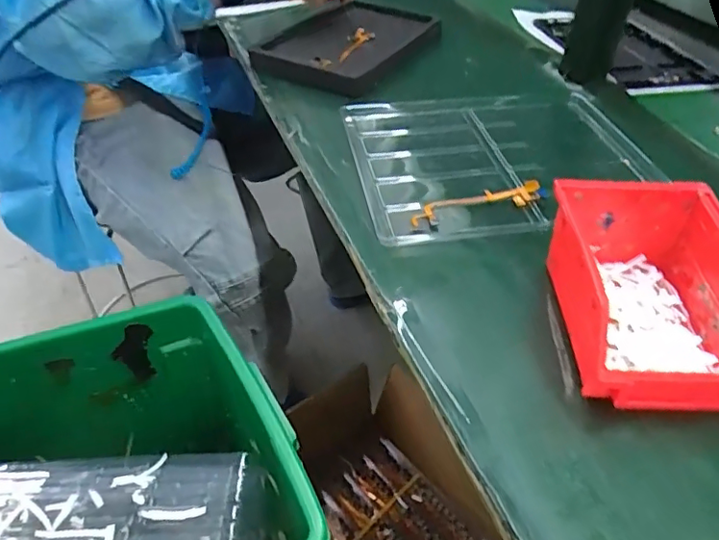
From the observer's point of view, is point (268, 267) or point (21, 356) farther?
point (268, 267)

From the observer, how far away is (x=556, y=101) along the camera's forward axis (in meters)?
0.655

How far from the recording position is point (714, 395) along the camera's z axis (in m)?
0.305

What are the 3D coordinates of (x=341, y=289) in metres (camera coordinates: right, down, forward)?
(-0.044, 0.049, 1.401)

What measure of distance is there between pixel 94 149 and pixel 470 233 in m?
0.659

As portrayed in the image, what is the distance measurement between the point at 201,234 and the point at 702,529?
0.632 m

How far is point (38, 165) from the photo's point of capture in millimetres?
868

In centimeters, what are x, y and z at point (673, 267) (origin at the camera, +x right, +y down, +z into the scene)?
(23.7, -0.2, 40.2)

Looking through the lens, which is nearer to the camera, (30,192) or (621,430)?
(621,430)

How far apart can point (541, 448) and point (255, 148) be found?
33.73 inches

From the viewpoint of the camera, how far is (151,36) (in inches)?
26.02

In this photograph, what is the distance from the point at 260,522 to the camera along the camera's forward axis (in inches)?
20.86

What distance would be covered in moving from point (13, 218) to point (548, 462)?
0.970 meters

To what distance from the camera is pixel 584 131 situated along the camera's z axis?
592 millimetres

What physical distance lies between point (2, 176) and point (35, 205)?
6.2 cm

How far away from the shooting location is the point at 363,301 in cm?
140.9

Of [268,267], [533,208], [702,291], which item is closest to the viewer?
[702,291]

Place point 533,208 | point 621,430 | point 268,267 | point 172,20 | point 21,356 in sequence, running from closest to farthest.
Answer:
1. point 621,430
2. point 533,208
3. point 21,356
4. point 172,20
5. point 268,267

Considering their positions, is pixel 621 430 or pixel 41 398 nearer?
pixel 621 430

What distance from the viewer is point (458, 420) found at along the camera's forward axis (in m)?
0.319

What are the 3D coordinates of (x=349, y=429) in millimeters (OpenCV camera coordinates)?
(-16, 263, 904)

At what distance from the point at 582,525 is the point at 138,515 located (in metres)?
0.348

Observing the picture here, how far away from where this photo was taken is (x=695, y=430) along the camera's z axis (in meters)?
0.308
